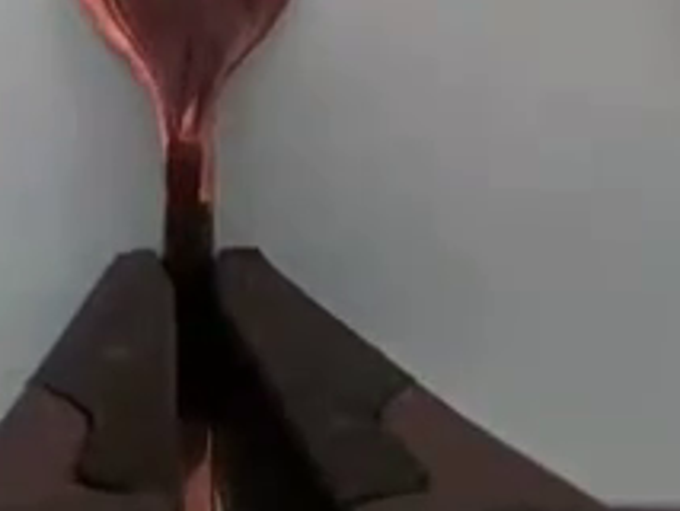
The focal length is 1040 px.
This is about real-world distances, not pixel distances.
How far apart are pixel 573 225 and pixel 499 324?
0.01m

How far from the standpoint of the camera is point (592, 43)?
4.37 inches

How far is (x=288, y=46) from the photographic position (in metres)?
0.11

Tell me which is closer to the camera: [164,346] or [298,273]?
[164,346]

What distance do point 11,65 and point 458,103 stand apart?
46 mm

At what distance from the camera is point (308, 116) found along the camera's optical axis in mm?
108

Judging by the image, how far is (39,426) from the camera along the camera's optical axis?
0.07 metres

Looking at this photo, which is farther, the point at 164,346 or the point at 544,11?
the point at 544,11

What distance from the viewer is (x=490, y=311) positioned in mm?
115

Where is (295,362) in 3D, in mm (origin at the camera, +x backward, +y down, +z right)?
(-82, 8, -4)

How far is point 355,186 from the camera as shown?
4.36 inches

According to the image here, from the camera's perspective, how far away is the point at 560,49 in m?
0.11

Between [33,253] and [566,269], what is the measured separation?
0.06 metres

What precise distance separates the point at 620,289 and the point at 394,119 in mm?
29

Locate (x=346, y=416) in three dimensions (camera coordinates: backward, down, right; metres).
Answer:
(-0.075, 0.011, 0.000)

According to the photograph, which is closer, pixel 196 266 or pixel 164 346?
pixel 164 346

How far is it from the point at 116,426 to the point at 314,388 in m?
0.02

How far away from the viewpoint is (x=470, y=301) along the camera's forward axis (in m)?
0.12

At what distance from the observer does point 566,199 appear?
11.4 cm

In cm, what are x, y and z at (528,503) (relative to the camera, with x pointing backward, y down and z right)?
(-6.6, 1.4, 1.0)
